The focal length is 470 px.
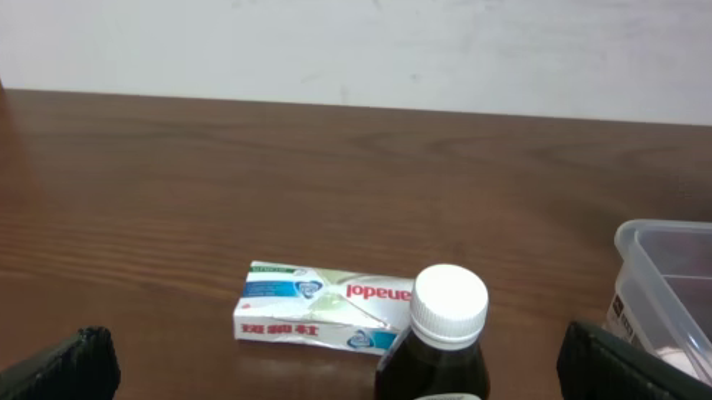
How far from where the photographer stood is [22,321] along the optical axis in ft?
0.98

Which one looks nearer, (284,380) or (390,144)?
(284,380)

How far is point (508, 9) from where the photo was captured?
1.779 ft

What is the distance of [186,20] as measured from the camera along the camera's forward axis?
57.4 cm

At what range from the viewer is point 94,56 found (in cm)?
60.9

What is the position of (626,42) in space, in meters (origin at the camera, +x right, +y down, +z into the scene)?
(0.314, -0.184, 0.554)

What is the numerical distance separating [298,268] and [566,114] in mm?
454

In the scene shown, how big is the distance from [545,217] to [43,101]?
640 mm

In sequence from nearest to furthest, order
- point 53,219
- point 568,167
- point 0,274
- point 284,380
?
point 284,380, point 0,274, point 53,219, point 568,167

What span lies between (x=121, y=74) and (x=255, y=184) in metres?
0.32

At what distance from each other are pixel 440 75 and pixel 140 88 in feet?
1.35

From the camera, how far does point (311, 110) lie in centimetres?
60.8

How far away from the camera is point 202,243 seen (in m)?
0.38

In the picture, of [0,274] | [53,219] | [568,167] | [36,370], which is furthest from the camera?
[568,167]

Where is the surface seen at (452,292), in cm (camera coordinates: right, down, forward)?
(3.8, 3.7, 19.0)

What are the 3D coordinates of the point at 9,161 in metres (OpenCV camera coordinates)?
(-0.370, -0.040, 0.471)

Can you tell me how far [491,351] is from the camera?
0.30 meters

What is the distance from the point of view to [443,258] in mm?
375

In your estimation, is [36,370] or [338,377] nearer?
[36,370]

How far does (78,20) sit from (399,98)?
43.6 centimetres

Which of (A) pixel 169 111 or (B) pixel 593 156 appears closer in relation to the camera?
(B) pixel 593 156

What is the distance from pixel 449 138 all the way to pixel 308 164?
17.4 cm

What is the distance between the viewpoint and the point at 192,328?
0.30m
